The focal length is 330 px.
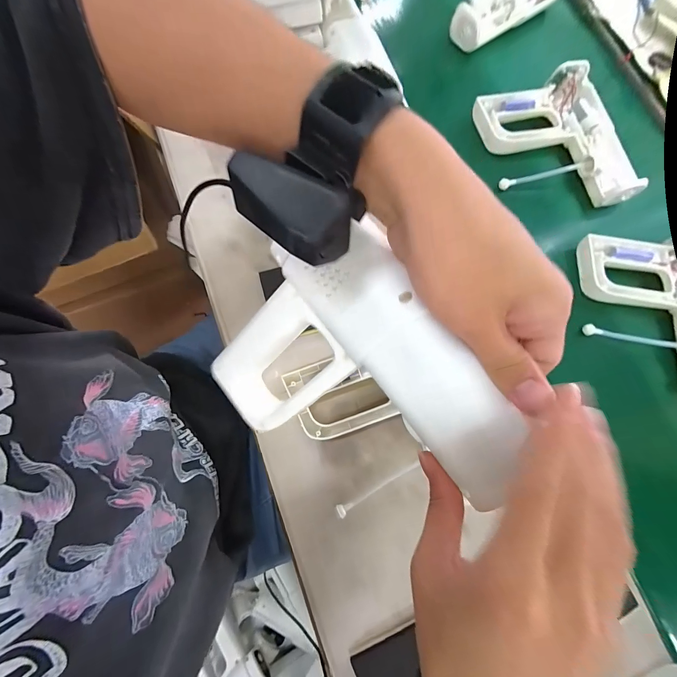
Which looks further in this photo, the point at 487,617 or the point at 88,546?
the point at 88,546

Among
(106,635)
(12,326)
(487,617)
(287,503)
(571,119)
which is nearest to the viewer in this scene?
(487,617)

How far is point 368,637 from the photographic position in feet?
1.132

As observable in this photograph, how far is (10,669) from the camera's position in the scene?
169 mm

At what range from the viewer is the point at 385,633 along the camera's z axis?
1.129ft

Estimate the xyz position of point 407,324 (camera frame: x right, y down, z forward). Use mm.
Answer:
(39, -8, 182)

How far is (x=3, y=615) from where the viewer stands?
0.178 m

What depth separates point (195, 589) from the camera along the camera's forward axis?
300mm

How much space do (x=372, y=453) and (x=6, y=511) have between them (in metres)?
0.304

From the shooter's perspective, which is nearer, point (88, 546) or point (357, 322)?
point (357, 322)

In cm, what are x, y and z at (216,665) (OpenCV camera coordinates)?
(-25.7, 69.0, 68.8)

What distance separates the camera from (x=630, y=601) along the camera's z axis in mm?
348

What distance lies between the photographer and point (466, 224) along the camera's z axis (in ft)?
0.473

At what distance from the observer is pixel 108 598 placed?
9.26 inches

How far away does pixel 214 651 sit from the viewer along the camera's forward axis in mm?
720

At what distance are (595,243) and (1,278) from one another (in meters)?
0.634

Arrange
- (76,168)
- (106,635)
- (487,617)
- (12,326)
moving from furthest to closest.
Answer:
(12,326)
(106,635)
(76,168)
(487,617)

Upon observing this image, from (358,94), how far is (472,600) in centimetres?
21.6

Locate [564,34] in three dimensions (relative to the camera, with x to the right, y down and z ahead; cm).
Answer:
(40.1, -54.0, 57.9)

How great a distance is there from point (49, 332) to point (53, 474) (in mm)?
141

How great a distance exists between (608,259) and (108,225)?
57.4cm

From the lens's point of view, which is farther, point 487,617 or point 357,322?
point 357,322

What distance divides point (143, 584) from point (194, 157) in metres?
0.493
